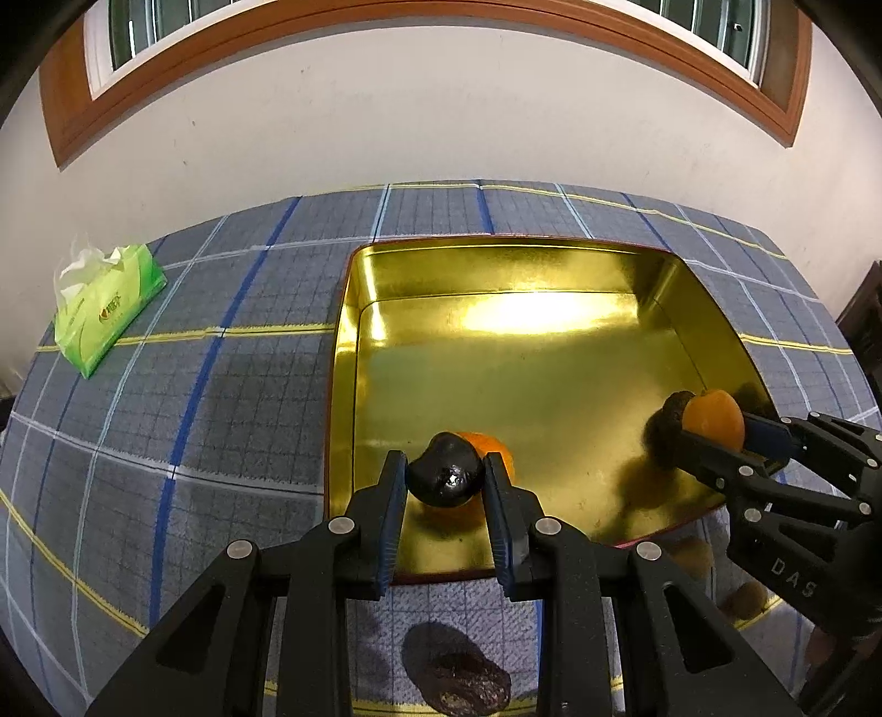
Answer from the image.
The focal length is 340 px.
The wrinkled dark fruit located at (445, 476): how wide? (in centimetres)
2.5 centimeters.
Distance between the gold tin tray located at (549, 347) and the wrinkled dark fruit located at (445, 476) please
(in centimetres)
13.5 centimeters.
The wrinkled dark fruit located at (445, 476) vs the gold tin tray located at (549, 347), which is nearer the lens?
The wrinkled dark fruit.
